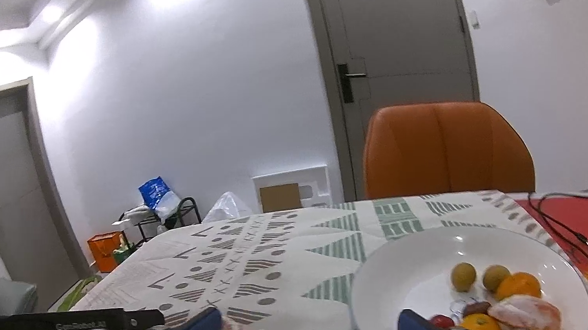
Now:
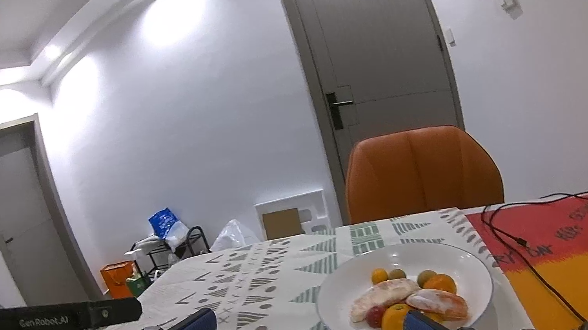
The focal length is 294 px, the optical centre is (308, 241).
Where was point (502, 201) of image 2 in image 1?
[534, 189]
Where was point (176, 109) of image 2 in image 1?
[175, 73]
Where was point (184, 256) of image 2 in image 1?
[173, 228]
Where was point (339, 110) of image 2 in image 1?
[350, 82]
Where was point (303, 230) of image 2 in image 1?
[303, 207]
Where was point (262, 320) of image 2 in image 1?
[261, 322]
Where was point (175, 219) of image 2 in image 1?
[167, 188]
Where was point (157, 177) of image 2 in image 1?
[150, 145]
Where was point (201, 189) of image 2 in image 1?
[196, 158]
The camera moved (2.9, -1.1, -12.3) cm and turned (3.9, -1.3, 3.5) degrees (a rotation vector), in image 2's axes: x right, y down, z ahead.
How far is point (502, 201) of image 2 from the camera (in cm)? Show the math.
Same point in image 1: (534, 189)
Lens distortion: too large to triangulate
Estimated depth ≈ 70.3 cm
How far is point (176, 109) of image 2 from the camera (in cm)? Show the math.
Same point in image 1: (175, 73)
Lens distortion: too large to triangulate
Estimated depth ≈ 170.3 cm
